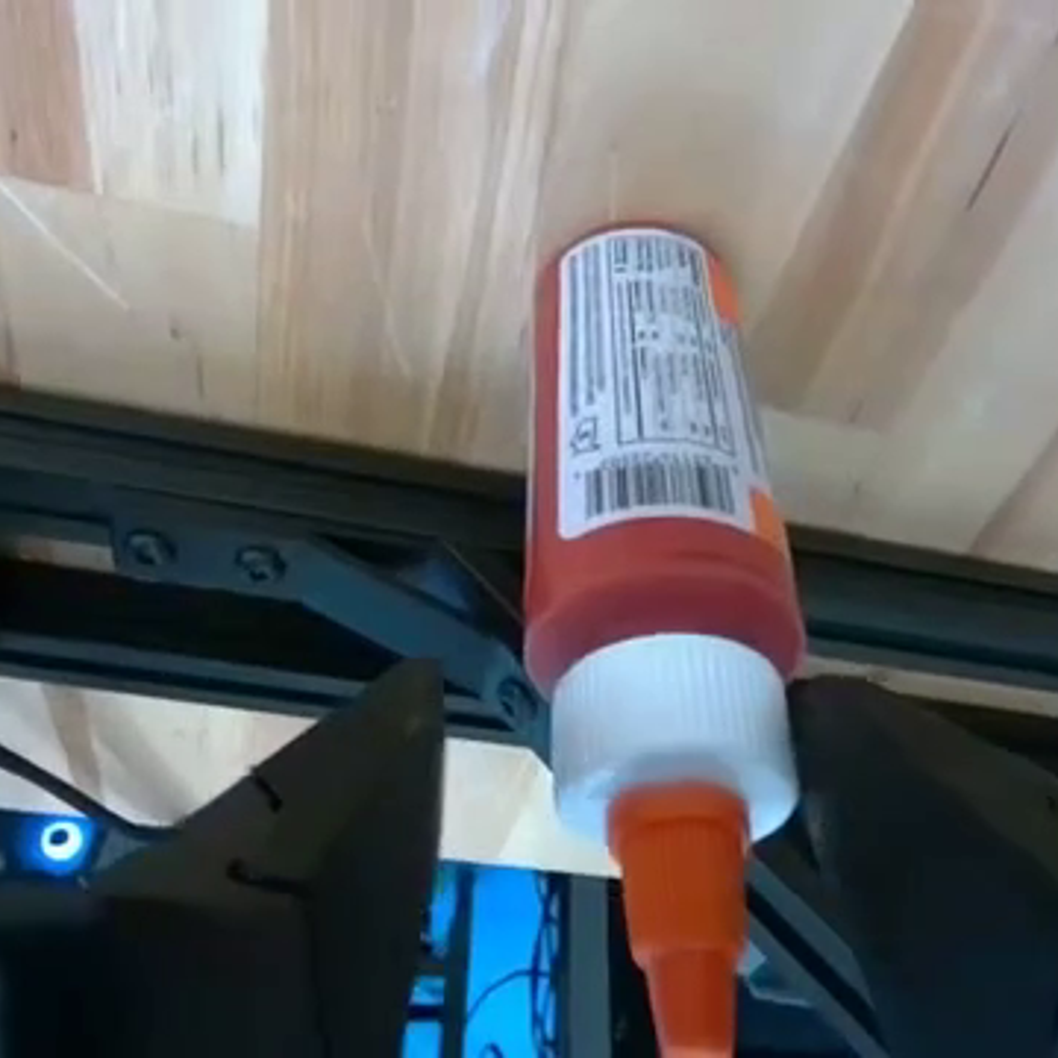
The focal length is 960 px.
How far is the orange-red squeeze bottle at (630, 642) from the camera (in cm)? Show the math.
True size ≈ 3.1 cm
Opposite edges: (524, 642), (803, 642)
Size in the image = 803 − 524 = 279 px
Distance from the camera = focal length × true size / size in the image = 960 × 3.1 / 279 = 10.7 cm
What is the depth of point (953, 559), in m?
0.210
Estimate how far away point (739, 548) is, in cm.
10.6
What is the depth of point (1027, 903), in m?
0.065
